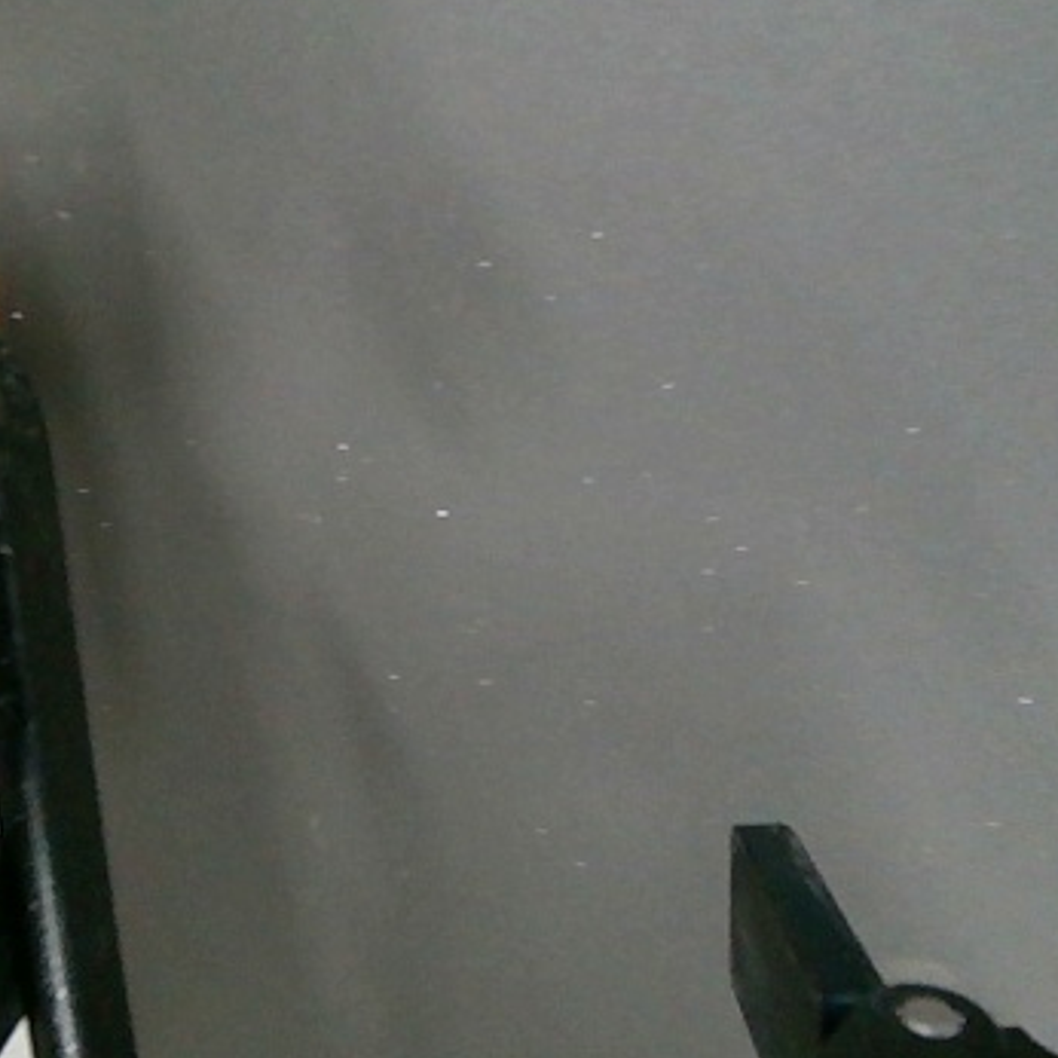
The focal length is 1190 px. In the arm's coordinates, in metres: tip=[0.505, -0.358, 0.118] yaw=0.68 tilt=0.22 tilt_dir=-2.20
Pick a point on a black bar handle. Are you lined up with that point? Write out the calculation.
Black bar handle: at (44, 692)
Going straight down, the gripper lands at: (532, 640)
Error right in the picture ≈ -0.031 m
Error up in the picture ≈ 0.040 m, after correcting for the viewing angle (in raw pixels, the point is below the landing spot)
Picture right, in the arm's axes = (cos(yaw), sin(yaw)) = (cos(0.68), sin(0.68)) = (0.778, 0.629)
Picture up, in the arm's axes = (-sin(yaw), cos(yaw)) = (-0.629, 0.778)
Move = error right × picture right + error up × picture up = -0.031 × (0.778, 0.629) + 0.040 × (-0.629, 0.778) = (-0.049, 0.012) m
New position = tip + move = (0.505, -0.358) + (-0.049, 0.012) = (0.456, -0.346) m
Length of the move = √((-0.049)² + 0.012²) = 0.050 m
Lined up (within 0.02 m)? 0.050 ≥ 0.02, so no
